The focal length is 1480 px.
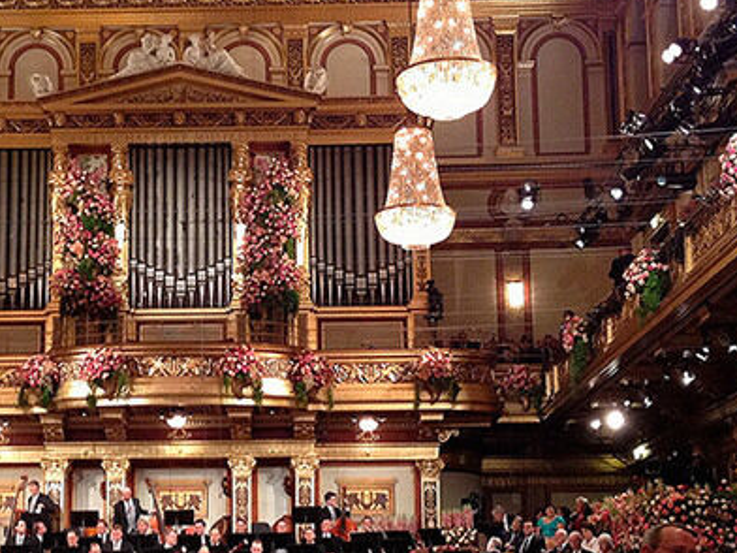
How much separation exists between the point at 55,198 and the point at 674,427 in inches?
385

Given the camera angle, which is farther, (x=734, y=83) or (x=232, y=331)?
(x=232, y=331)

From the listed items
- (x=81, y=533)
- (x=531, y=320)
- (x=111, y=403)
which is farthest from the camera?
(x=531, y=320)

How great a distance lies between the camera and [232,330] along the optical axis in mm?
22033

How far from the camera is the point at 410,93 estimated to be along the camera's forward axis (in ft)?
31.9

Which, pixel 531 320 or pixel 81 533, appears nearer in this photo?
pixel 81 533

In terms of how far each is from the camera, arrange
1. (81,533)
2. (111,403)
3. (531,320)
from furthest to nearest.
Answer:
(531,320) > (111,403) > (81,533)

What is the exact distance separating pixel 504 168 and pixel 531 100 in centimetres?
133

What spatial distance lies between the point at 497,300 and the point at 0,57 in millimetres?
9441

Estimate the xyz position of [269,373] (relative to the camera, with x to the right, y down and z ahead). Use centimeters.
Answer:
(-142, 139, 2119)

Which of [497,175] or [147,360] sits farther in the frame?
[497,175]

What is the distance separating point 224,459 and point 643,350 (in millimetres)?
7586

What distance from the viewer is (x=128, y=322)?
867 inches

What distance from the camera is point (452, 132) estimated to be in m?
25.1

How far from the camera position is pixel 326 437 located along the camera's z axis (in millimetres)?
22320

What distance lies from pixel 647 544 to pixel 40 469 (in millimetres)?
18323

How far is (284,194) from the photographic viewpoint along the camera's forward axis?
22836mm

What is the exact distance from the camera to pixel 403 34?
83.3 feet

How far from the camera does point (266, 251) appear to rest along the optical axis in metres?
22.4

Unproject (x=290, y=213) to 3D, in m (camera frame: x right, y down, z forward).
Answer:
(-1.20, -0.97, 22.76)

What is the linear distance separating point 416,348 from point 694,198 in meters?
6.81

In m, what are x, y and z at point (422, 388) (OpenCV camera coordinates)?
(0.77, 1.62, 21.55)

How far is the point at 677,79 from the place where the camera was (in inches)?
771
